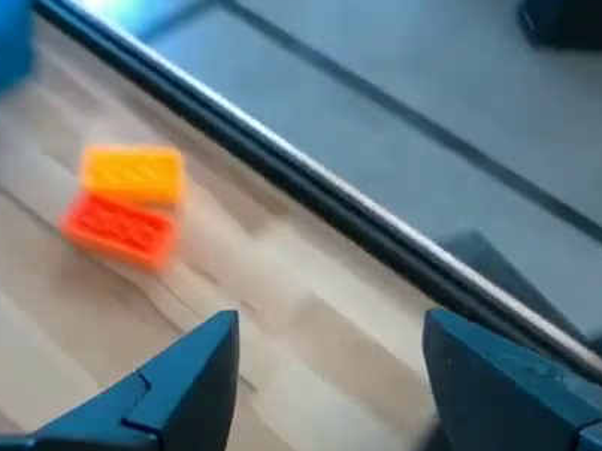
Give me the side offset to the orange block at pixel (x=112, y=227), measured from the fingertips. I need it in cm. Use a full sentence.
=> The left/right gap between the gripper fingers and the orange block at pixel (x=112, y=227) measures 13.0cm left.
How much reach is still needed along the approach axis to get level with the orange block at pixel (x=112, y=227), in cm? Use a full sentence.
=> Looking down the gripper's axis, the fingertips are behind the orange block at pixel (x=112, y=227) by 20.3cm.
